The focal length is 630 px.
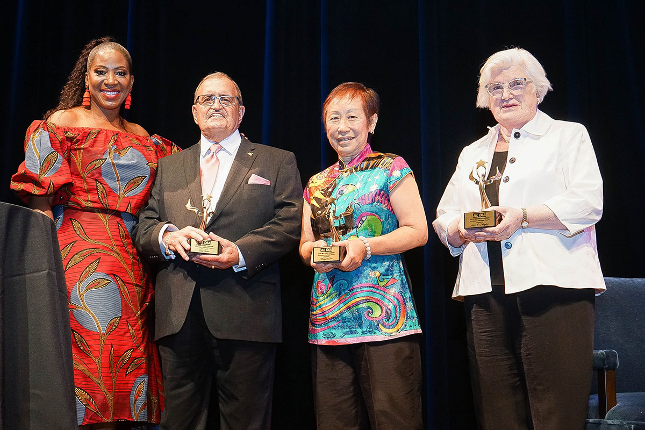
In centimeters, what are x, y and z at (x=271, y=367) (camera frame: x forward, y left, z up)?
(242, 19, -58)

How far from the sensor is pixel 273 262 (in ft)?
8.04

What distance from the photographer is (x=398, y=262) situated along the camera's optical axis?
237 centimetres

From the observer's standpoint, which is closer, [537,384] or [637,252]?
[537,384]

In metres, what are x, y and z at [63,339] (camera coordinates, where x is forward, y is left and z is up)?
(1.45, 0.59, -0.29)

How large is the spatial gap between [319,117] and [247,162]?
957 mm

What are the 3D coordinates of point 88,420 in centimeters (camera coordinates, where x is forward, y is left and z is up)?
(232, 86, -75)

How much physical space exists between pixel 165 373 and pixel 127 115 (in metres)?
1.76

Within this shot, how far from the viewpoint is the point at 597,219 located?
6.75ft

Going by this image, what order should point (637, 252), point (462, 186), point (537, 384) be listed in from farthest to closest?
point (637, 252), point (462, 186), point (537, 384)

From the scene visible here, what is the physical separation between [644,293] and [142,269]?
218 centimetres

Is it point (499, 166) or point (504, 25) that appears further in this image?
point (504, 25)

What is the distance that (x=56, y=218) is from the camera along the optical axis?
8.42 feet

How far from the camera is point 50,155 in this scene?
2.54m

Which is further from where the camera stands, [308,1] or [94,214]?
[308,1]

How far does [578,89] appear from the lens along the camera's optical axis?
10.6 feet

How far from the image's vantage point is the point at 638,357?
8.94 feet

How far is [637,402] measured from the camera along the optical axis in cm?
218

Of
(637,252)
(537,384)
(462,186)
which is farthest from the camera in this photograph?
(637,252)

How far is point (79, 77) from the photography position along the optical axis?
9.50 feet

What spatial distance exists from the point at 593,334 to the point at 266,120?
207 cm

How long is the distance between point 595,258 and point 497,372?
1.59 feet

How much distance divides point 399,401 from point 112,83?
5.97 feet
